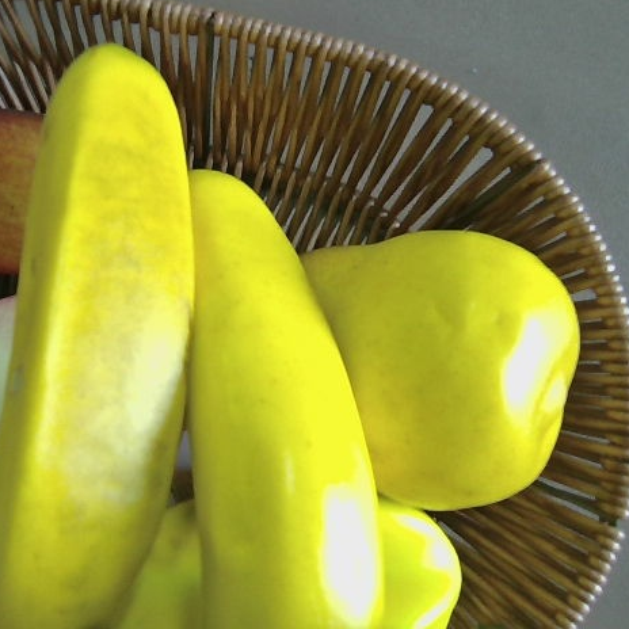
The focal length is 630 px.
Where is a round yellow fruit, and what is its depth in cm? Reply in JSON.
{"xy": [454, 324], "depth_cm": 15.0}
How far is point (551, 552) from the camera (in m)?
0.188
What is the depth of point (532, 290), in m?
0.155
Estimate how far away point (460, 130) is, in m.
0.185
